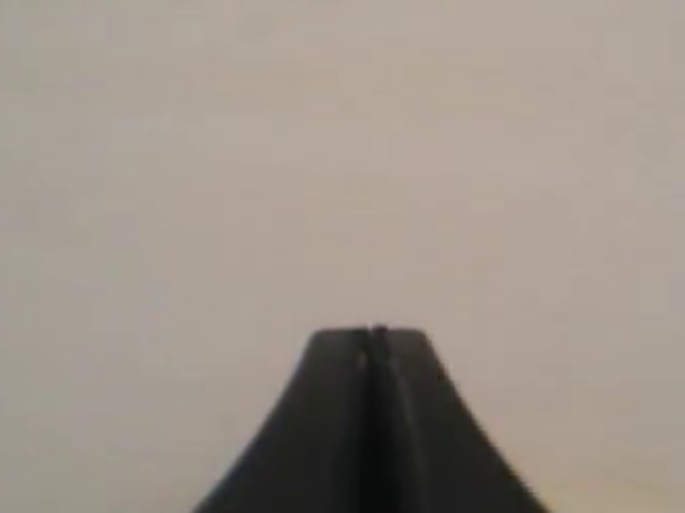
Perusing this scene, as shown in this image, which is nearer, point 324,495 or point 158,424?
point 324,495

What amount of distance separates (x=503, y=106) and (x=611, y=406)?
10.6 cm

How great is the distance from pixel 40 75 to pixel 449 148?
0.466 ft

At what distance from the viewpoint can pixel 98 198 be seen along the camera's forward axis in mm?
349

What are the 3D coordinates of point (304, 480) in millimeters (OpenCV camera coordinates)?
(-3, 18, 86)

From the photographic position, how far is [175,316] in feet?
1.14

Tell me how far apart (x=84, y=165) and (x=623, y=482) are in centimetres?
20.9

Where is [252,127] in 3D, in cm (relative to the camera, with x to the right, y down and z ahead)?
(-3.1, -4.4, 34.7)

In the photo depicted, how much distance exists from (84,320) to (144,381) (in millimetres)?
28

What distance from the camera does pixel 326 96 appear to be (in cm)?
34.6

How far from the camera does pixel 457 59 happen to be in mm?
344

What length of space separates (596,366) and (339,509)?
0.28m

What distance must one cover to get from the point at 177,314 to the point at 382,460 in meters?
0.26

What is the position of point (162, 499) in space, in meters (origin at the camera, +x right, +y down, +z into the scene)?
(-0.059, 0.079, 0.350)

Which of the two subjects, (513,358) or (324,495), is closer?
(324,495)

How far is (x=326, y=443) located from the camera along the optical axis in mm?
92

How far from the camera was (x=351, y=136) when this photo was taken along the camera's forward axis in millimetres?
346

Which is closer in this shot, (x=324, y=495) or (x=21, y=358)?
(x=324, y=495)

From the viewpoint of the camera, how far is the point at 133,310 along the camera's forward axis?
0.35 meters

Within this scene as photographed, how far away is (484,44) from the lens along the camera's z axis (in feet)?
1.13

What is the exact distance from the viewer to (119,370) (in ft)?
1.15
